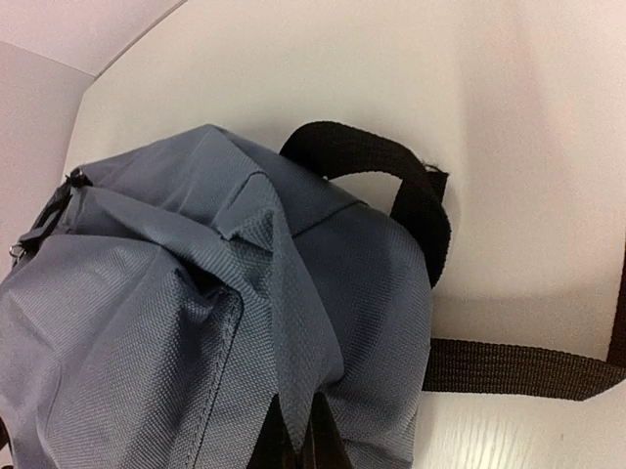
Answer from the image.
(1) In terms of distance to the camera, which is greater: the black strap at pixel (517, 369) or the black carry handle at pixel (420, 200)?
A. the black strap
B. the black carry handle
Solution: B
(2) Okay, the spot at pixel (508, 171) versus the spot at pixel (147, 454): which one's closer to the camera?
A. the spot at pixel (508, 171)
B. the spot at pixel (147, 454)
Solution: B
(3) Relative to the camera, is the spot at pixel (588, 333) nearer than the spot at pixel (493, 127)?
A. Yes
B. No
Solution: A
